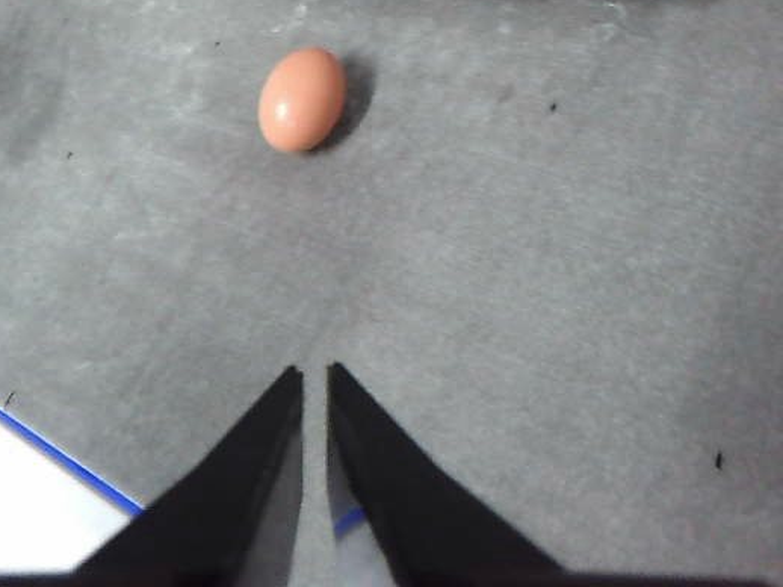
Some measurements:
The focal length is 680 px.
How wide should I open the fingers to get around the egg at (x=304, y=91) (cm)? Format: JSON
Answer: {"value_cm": 4.3}
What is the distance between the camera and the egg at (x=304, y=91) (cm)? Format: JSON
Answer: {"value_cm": 34.7}
